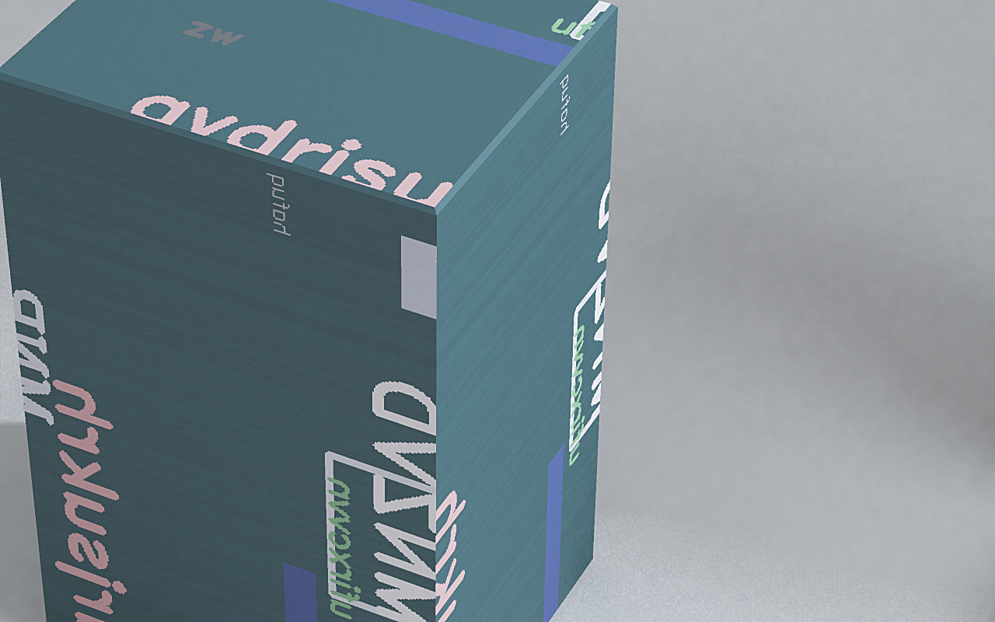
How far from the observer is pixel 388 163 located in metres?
0.48

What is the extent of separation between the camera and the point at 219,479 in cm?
52.4

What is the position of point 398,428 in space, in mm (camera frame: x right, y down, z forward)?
(-16, 19, 497)

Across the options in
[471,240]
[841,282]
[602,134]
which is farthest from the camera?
[841,282]

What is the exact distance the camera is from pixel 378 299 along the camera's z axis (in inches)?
18.99

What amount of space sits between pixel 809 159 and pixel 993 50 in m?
0.07

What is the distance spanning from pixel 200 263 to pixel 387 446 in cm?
4.2

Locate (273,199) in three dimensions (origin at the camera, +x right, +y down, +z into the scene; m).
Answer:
(-0.034, -0.017, 0.481)

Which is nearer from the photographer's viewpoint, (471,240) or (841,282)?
(471,240)

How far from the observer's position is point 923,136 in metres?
0.70

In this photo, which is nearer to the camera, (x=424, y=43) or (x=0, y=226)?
(x=424, y=43)

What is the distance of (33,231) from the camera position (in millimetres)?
510

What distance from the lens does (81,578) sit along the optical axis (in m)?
0.56

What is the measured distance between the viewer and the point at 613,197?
680 millimetres

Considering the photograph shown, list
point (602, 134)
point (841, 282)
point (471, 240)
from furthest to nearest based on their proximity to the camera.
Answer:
point (841, 282) → point (602, 134) → point (471, 240)

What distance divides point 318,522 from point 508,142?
7.7 cm

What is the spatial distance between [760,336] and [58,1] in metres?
0.20

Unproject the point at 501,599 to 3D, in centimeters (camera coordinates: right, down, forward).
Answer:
(0.1, 5.0, 54.7)

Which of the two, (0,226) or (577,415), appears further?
(0,226)

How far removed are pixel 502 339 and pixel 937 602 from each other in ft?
0.39

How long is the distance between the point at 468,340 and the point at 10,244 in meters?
0.08

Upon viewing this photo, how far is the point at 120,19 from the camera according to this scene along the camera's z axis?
50.6 centimetres

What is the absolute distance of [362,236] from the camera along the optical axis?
0.48 meters
